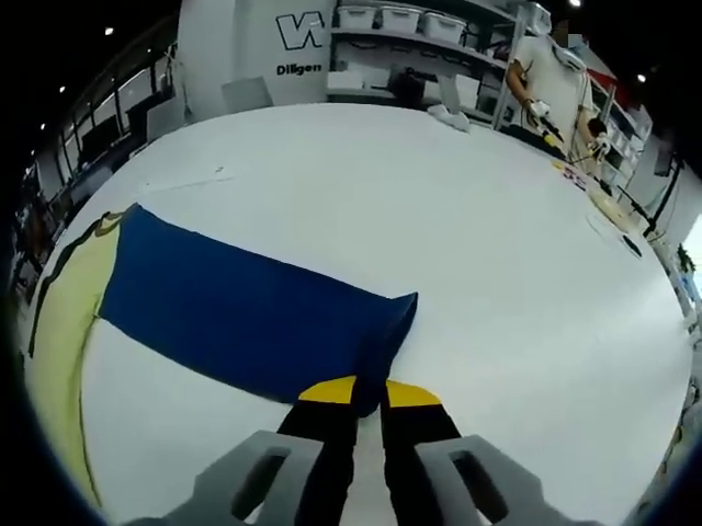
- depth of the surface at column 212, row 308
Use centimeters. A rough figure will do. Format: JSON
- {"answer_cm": 14}
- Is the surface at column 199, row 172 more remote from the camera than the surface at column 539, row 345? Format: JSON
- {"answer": true}
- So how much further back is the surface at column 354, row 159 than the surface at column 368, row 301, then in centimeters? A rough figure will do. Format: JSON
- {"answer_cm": 16}
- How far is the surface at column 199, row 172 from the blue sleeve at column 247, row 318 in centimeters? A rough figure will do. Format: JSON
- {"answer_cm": 32}
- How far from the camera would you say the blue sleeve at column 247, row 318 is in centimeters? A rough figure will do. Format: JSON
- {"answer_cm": 14}
